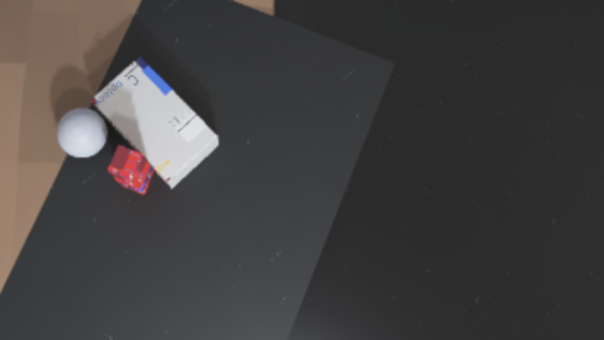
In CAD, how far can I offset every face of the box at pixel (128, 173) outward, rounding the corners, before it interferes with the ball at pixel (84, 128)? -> 1.4 inches
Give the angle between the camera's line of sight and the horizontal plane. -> 79°
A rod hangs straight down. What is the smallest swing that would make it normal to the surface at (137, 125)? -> 0°
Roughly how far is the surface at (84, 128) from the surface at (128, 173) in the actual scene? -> 3.9 inches
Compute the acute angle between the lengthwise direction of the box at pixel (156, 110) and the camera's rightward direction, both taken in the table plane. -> 45°
